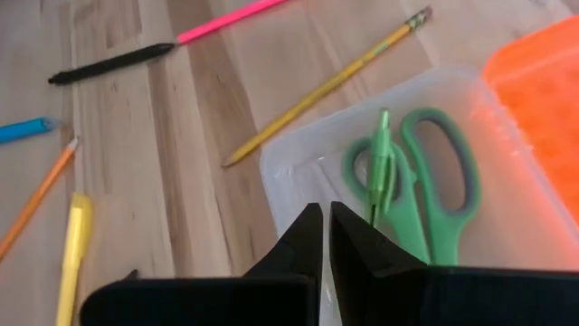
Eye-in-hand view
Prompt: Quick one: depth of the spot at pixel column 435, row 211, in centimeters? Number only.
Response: 16.5

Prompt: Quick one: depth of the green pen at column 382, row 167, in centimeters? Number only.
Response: 17.2

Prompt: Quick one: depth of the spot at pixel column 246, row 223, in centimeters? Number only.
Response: 20.7

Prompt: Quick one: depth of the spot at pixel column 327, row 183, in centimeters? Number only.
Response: 19.7

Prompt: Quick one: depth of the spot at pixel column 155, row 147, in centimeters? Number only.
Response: 24.6

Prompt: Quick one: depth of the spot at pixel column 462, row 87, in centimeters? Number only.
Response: 16.3

